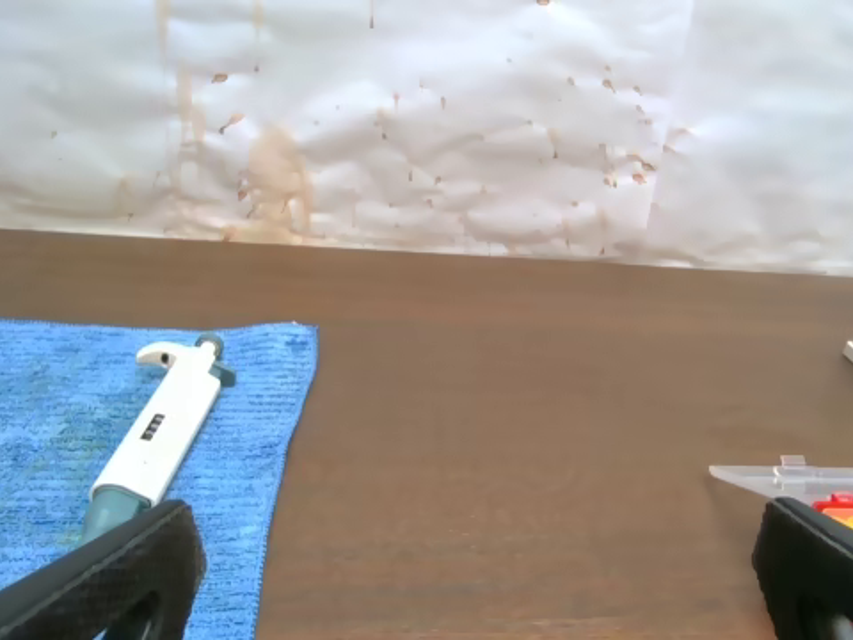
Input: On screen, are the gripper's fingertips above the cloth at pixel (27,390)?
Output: no
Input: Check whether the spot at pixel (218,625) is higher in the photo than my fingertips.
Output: no
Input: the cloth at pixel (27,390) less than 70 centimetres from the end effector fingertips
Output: yes
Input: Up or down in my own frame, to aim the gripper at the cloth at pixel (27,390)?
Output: down
